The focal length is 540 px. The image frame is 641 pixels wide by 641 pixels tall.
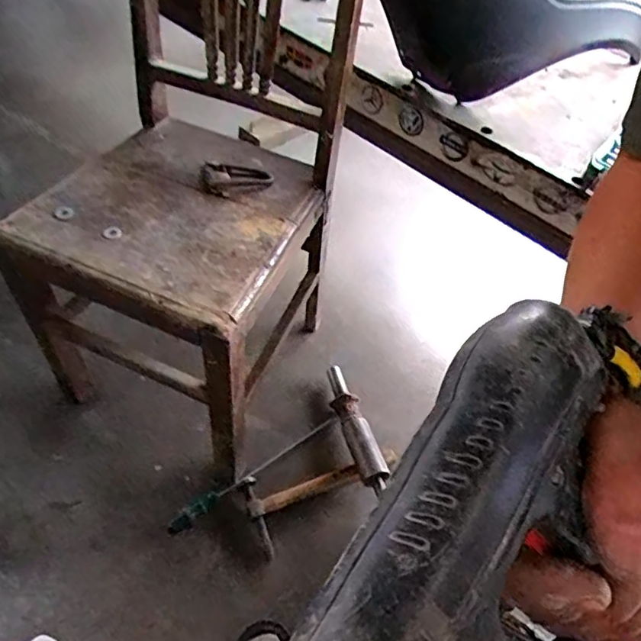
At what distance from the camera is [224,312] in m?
0.705

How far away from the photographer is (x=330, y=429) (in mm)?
1102

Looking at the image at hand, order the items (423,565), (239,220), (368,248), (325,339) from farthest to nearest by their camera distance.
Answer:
(368,248) > (325,339) > (239,220) > (423,565)

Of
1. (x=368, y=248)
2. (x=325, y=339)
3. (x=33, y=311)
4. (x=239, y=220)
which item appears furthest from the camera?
(x=368, y=248)

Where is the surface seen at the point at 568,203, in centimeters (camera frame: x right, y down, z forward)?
(39.3, -18.6, 85.9)

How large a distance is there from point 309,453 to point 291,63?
77.1cm

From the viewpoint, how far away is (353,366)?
4.057 ft

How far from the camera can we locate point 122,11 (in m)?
0.751

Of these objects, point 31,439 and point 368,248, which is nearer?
point 31,439

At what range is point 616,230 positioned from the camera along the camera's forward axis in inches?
14.01

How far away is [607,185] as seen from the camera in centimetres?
38.7

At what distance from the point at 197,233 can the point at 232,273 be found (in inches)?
4.01

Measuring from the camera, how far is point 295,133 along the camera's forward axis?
170.4cm

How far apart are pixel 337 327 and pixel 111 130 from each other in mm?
644

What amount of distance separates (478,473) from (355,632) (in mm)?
63

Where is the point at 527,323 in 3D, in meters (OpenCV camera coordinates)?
(0.084, 0.001, 0.218)

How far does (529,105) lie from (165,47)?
1.978ft

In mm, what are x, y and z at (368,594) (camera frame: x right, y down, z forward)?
(14, 81, 161)

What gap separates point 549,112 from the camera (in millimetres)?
907

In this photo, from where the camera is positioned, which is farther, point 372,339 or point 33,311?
point 372,339

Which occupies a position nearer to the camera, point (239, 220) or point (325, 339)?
point (239, 220)

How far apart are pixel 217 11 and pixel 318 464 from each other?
2.542 feet

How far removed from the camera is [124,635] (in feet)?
2.788
